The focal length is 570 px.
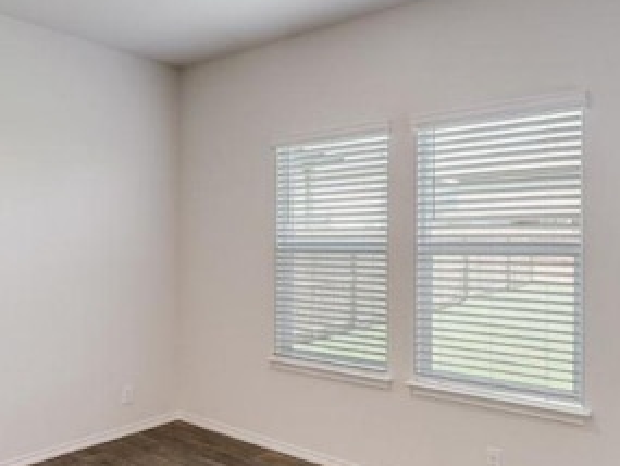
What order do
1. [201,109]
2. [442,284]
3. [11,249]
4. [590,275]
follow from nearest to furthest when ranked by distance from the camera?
1. [590,275]
2. [442,284]
3. [11,249]
4. [201,109]

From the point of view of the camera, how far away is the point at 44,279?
3.83 metres

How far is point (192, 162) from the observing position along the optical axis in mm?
4485

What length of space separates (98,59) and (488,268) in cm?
299

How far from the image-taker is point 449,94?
301 centimetres

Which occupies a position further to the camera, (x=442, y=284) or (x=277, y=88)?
(x=277, y=88)

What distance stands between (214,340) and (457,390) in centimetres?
200

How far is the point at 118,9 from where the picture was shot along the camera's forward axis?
3502 millimetres

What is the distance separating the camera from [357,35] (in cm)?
344

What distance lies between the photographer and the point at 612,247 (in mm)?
2441

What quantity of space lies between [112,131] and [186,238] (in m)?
0.93

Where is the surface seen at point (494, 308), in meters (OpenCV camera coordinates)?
(0.95, 0.38, 2.83)

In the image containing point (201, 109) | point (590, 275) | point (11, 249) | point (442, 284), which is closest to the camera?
point (590, 275)

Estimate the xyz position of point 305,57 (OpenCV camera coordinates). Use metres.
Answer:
(-0.01, -1.12, 3.73)

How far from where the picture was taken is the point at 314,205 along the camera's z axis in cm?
371

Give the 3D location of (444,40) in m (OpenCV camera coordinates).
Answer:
(0.74, -1.03, 3.04)

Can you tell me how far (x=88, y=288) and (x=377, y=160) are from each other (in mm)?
2159

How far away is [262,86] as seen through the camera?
3.99 m

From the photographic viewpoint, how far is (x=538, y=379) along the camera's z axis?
2.67m

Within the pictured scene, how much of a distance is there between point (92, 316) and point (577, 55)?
3388 millimetres

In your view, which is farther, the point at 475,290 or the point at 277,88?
the point at 277,88

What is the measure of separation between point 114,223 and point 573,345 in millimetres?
3120
